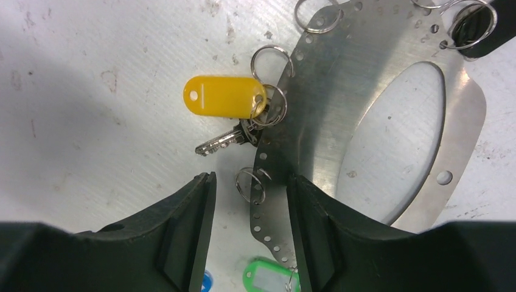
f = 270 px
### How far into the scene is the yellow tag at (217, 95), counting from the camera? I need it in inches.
5.8 in

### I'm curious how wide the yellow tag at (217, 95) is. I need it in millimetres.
22 mm

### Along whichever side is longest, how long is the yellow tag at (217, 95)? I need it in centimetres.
4.7 cm

